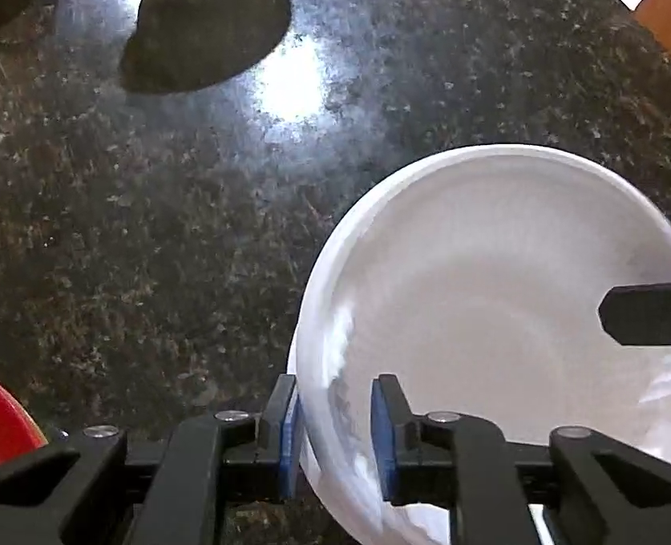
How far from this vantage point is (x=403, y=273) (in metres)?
0.170

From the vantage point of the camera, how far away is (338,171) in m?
0.289

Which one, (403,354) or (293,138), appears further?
(293,138)

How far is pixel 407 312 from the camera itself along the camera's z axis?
174 mm

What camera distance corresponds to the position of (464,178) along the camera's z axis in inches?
6.45

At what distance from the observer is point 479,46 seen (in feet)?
1.114

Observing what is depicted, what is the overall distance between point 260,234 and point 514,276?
0.129 meters

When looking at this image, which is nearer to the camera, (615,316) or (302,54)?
(615,316)

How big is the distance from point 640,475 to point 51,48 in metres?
0.388

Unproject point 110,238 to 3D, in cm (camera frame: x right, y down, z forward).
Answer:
(-10.7, -1.6, 26.9)

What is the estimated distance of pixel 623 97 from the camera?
323 millimetres

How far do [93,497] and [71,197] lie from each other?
238 millimetres

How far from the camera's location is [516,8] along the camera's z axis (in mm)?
360

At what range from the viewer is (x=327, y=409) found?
13.3 cm

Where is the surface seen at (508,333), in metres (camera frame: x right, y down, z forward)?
(0.056, 0.020, 0.187)

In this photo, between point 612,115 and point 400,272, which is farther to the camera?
point 612,115

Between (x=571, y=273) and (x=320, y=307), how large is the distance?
8.5 cm

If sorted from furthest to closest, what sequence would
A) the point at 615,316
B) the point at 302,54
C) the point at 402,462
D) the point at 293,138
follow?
1. the point at 302,54
2. the point at 293,138
3. the point at 615,316
4. the point at 402,462

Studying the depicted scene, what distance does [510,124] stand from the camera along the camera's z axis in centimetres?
30.8

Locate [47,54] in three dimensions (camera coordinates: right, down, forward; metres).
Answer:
(-0.185, -0.139, 0.334)

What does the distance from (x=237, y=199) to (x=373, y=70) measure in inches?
4.49

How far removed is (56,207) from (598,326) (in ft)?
0.822

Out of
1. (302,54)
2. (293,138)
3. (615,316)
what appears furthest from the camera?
(302,54)
